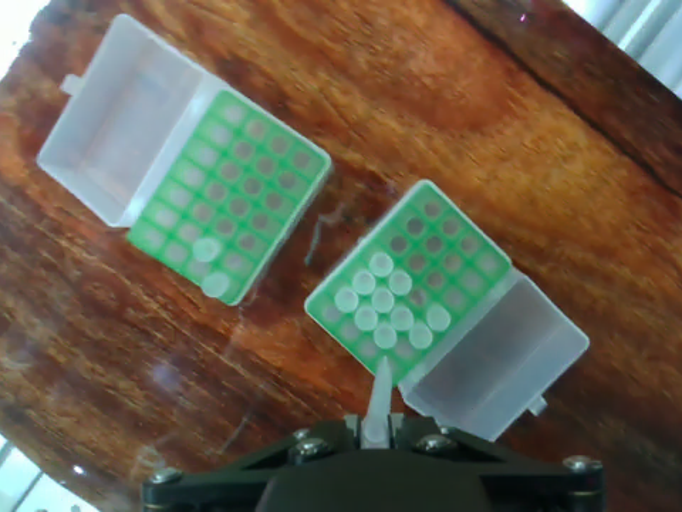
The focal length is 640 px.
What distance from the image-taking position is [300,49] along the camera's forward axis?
0.544 m

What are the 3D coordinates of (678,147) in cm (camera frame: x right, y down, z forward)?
(29.2, -9.4, 53.9)

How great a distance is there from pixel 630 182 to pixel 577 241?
0.067m

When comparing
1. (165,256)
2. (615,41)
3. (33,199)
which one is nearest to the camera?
(165,256)

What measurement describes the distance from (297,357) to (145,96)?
9.90 inches

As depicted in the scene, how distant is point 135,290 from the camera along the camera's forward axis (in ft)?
1.895

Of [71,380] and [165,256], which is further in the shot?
[71,380]

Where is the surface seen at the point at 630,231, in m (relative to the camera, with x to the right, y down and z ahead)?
(0.254, -0.022, 0.550)

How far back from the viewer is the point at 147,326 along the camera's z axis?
22.89 inches

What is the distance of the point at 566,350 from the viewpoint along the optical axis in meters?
0.482

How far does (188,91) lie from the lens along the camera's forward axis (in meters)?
0.511

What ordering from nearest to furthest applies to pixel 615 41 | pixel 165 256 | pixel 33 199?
pixel 165 256
pixel 615 41
pixel 33 199

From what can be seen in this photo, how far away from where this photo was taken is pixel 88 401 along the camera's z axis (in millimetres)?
593

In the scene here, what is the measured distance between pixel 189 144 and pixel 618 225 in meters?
0.366

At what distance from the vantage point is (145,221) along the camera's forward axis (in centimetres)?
43.4

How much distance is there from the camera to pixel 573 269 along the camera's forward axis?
55.6cm

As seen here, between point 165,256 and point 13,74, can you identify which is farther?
point 13,74

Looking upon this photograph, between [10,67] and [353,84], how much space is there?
286 millimetres

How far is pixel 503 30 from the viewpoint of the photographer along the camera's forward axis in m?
0.534

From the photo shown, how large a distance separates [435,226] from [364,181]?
143 millimetres

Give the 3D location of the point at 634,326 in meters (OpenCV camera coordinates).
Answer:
(0.262, 0.063, 0.560)

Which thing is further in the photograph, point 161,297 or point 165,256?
point 161,297

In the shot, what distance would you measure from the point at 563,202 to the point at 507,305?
0.113m
